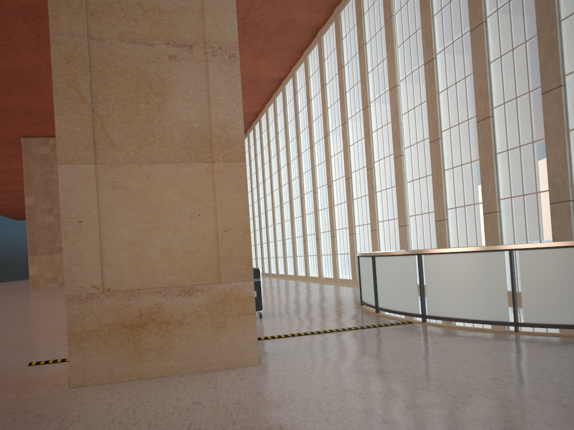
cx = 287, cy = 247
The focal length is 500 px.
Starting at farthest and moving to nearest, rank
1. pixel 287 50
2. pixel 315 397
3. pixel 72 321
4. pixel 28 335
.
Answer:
pixel 287 50, pixel 28 335, pixel 72 321, pixel 315 397

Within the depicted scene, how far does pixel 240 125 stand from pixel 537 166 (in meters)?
11.9

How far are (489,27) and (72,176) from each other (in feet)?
54.0

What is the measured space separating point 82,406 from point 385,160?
22469 mm

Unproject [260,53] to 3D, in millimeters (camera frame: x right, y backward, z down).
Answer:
(-2025, -37722, -14772)

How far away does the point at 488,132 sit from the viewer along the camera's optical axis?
1830 cm

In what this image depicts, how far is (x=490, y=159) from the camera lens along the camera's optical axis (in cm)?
1827

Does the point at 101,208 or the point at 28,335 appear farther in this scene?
the point at 28,335

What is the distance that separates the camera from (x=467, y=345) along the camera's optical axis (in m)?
9.04

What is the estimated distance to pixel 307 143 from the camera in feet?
128

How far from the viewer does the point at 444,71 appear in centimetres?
2095

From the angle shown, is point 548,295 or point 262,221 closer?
point 548,295

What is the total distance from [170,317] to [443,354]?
15.2ft

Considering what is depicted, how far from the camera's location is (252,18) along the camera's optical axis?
3210 centimetres

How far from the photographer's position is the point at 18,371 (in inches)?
368

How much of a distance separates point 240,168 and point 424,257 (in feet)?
17.8

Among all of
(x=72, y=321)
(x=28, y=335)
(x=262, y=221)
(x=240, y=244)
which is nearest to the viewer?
(x=72, y=321)

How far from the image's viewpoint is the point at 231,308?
847cm

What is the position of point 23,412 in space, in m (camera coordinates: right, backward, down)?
(-3.47, -6.55, 2.19)

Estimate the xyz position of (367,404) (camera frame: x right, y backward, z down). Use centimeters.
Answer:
(96, -595, 189)

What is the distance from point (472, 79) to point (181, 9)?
14256 millimetres

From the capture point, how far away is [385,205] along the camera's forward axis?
2682cm

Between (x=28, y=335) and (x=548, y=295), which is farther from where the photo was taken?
(x=28, y=335)
